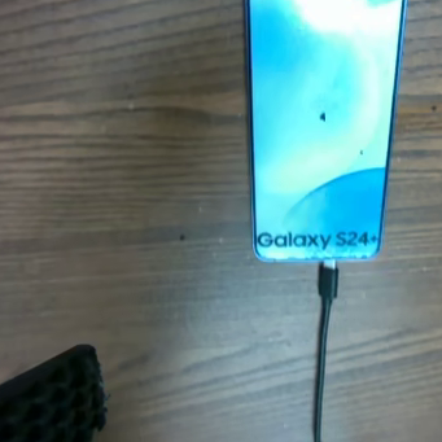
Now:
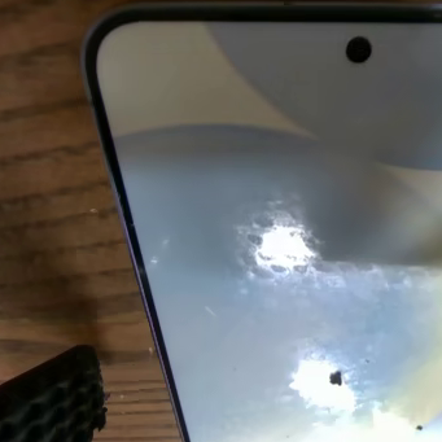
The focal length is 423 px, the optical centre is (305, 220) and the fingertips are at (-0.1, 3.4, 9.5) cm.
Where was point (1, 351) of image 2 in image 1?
[172, 115]
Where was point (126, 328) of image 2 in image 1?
[233, 100]
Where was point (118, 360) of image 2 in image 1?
[224, 122]
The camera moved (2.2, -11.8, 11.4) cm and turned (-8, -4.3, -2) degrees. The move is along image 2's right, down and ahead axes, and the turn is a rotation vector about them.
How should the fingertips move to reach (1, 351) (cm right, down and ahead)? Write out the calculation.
Same point in image 1: (172, 115)
Lens distortion: small
Without the rotation = (172, 115) rotated by (8, 4.3, 2) degrees = (206, 48)
Disparity in y = 48 - 351 = -303 px
Pixels from centre = 48 - 220 = -172 px
Depth = (focal length × move down - pixels from centre × move ahead) / disparity = (423 × (-11.8) - (-172) × 11.4) / (-303) = (-4991.4 - (-1960.8)) / (-303) = -3030.6 / (-303) = 10.0 cm
Right of the camera ≈ -7.3 cm
Down from the camera ≈ 3.2 cm
Offset = (right, down, depth) - fingertips = (-7.3, 3.2, 10.0) - (-0.1, 3.4, 9.5) = (-7.2, -0.2, 0.5) cm
If I closed now, would that point be between the fingertips? no
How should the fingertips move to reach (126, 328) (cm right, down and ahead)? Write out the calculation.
Same point in image 1: (233, 100)
Lens distortion: small
Without the rotation = (233, 100) rotated by (8, 4.3, 2) degrees = (268, 33)
Disparity in y = 33 - 328 = -295 px
Pixels from centre = 33 - 220 = -187 px
Depth = (focal length × move down - pixels from centre × move ahead) / disparity = (423 × (-11.8) - (-187) × 11.4) / (-295) = (-4991.4 - (-2131.8)) / (-295) = -2859.6 / (-295) = 9.7 cm
Right of the camera = (x - centre x) × depth / focal length = (126 - 305) × 9.7 / 423 = -4.1 cm
Down from the camera = (y - centre y) × depth / focal length = (328 - 220) × 9.7 / 423 = 2.5 cm
Offset = (right, down, depth) - fingertips = (-4.1, 2.5, 9.7) - (-0.1, 3.4, 9.5) = (-4.0, -0.9, 0.2) cm
If I closed now, would that point be between the fingertips? maybe
